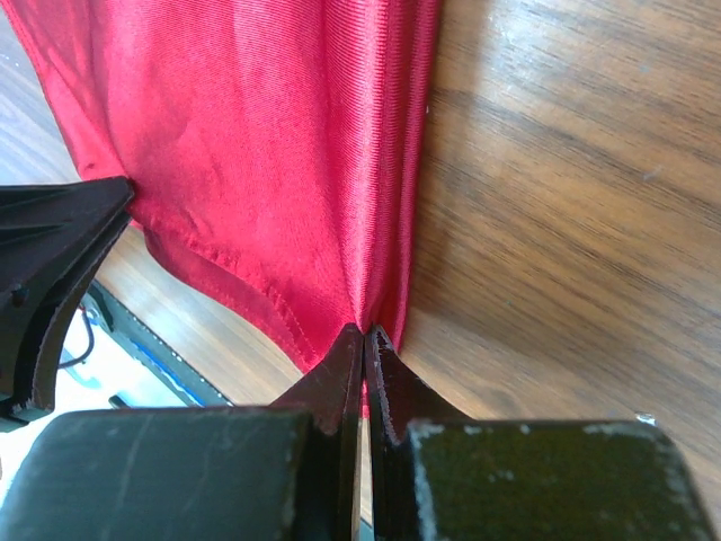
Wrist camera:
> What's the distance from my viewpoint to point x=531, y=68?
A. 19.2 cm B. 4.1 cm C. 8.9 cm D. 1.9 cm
C. 8.9 cm
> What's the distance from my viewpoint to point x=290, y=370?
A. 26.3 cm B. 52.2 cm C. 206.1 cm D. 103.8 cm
A. 26.3 cm
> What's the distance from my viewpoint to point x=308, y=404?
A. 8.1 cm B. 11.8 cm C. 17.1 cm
A. 8.1 cm
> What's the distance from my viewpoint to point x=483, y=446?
3.2 cm.
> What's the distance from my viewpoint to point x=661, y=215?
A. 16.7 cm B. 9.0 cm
B. 9.0 cm
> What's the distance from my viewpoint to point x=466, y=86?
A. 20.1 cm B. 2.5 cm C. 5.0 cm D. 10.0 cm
D. 10.0 cm
